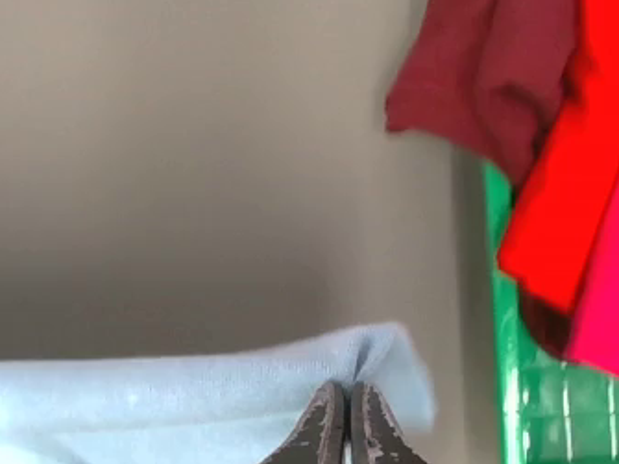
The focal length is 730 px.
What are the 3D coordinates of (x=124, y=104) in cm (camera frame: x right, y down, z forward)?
(-10.4, -7.1, 42.8)

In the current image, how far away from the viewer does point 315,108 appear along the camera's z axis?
0.420 meters

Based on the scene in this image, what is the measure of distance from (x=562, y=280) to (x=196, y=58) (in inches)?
9.42

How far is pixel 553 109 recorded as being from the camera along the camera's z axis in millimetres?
327

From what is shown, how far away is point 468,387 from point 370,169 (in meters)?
0.135

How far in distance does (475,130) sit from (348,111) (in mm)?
99

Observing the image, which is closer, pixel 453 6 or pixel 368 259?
pixel 453 6

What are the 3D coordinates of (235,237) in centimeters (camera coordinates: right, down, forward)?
(-4.1, 0.4, 41.5)

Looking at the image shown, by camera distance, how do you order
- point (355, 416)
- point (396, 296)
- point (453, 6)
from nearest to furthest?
point (355, 416)
point (453, 6)
point (396, 296)

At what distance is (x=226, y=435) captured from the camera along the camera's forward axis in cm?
30.1

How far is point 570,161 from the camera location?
1.063ft

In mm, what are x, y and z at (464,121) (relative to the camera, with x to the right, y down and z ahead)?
(73, -52, 342)

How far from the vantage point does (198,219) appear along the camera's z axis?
0.417 m

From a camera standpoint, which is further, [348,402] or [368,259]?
[368,259]

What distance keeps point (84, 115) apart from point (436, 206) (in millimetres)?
207

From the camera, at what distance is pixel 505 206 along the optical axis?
344mm

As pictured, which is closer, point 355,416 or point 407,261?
point 355,416

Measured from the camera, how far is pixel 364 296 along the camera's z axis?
40.6 cm

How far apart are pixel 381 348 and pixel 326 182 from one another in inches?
10.09

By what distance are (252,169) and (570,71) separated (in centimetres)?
17.9

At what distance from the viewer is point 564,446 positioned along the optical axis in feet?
1.275

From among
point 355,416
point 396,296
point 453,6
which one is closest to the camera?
point 355,416

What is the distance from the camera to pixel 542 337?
36.9 centimetres
